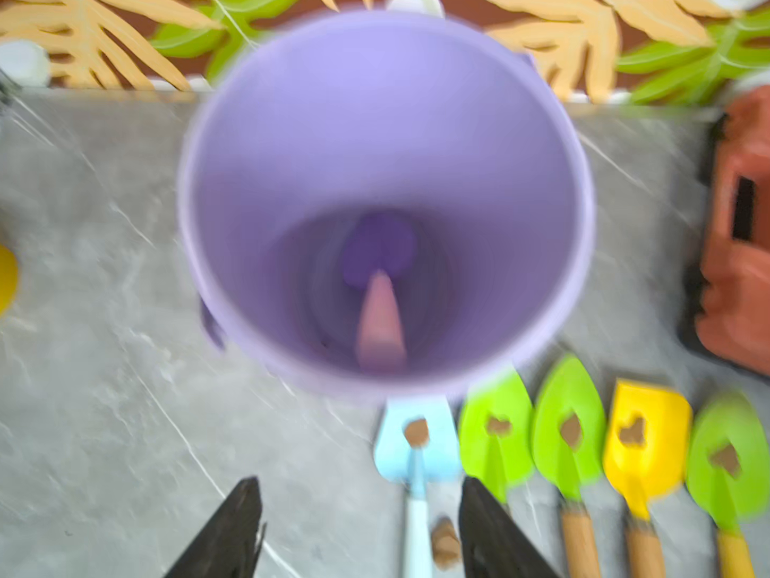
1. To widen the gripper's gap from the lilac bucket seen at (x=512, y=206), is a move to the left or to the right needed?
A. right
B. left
B
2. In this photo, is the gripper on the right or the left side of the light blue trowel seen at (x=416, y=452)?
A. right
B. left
B
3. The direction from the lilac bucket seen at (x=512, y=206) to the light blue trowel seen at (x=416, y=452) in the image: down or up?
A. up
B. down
B
